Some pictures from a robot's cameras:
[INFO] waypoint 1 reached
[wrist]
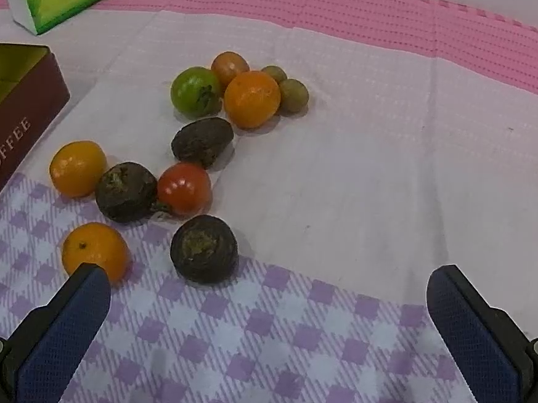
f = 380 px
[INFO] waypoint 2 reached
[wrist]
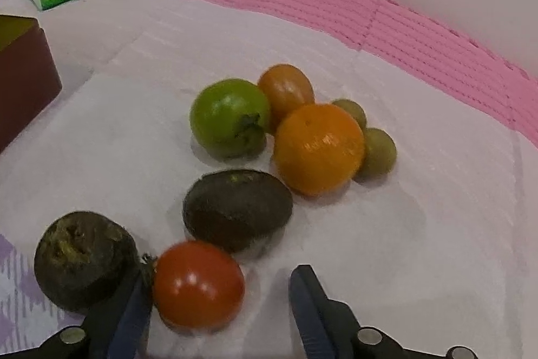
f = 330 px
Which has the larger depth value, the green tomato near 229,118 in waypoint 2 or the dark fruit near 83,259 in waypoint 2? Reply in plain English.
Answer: Depth comparison of the green tomato near 229,118 in waypoint 2 and the dark fruit near 83,259 in waypoint 2: the farther is the green tomato.
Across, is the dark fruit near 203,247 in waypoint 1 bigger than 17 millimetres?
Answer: yes
